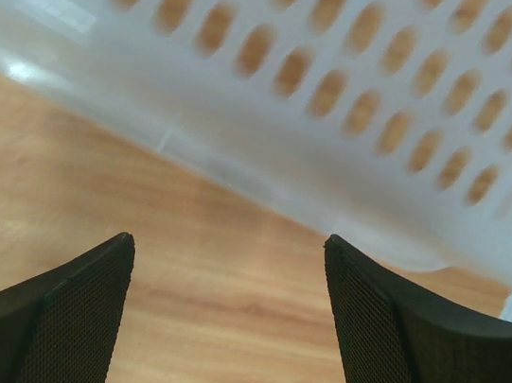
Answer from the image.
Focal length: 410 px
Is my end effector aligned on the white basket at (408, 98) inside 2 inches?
No
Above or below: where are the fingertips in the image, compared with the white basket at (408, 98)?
Below
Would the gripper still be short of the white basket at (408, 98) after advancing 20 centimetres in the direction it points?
No
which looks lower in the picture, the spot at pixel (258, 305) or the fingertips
The spot at pixel (258, 305)
